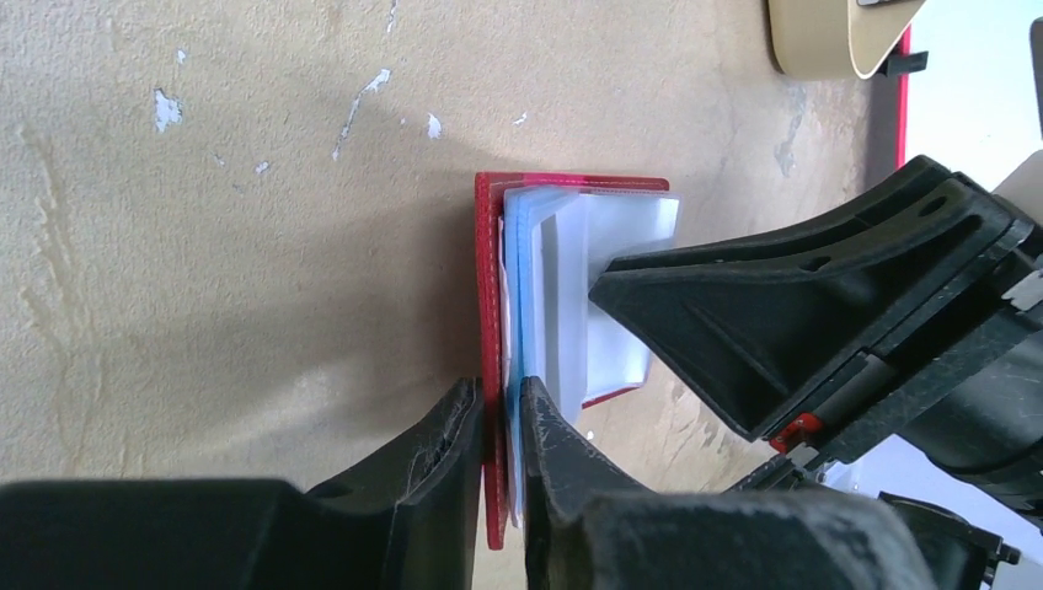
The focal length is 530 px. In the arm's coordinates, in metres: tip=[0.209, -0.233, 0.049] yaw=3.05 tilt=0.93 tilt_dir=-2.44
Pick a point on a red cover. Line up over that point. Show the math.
Red cover: pixel (493, 461)
Where the gripper would land: (419, 352)
Offset right in the picture ~ -0.011 m, after correcting for the viewing angle (in raw pixels, the point is right of the landing spot)
Offset up in the picture ~ -0.015 m
Picture right, in the arm's axes = (cos(yaw), sin(yaw)) = (cos(3.05), sin(3.05)) = (-0.996, 0.091)
Picture up, in the arm's axes = (-sin(yaw), cos(yaw)) = (-0.091, -0.996)
Move = offset right * picture right + offset up * picture up = -0.011 * (-0.996, 0.091) + (-0.015) * (-0.091, -0.996) = (0.012, 0.014) m
New position = tip + move = (0.209, -0.233) + (0.012, 0.014) = (0.221, -0.219) m
Length of the move = sqrt(0.012**2 + 0.014**2) = 0.018 m
Already lined up (within 0.02 m)? 0.018 < 0.02, so yes
